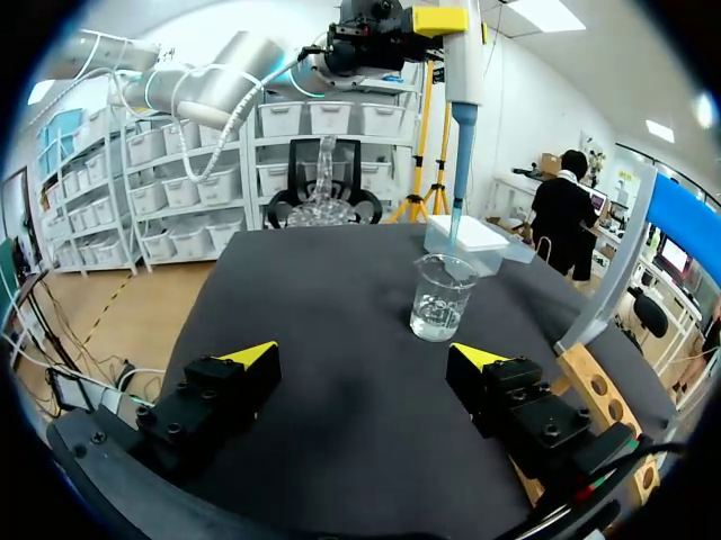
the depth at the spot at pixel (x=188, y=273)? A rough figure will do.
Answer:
Measured from the camera, the spot at pixel (x=188, y=273) is 1.56 m away.
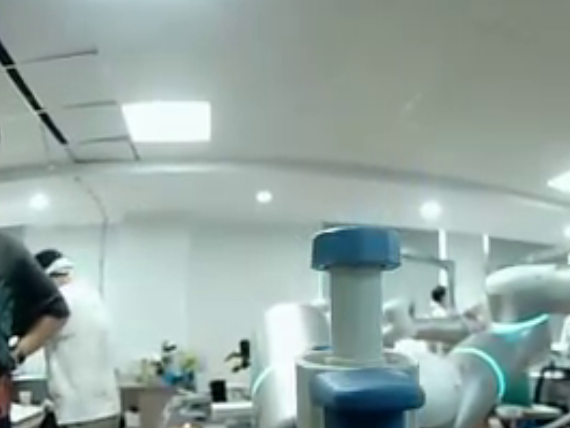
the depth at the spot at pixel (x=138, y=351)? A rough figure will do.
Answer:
Measured from the camera, the spot at pixel (x=138, y=351) is 4.77 m away.
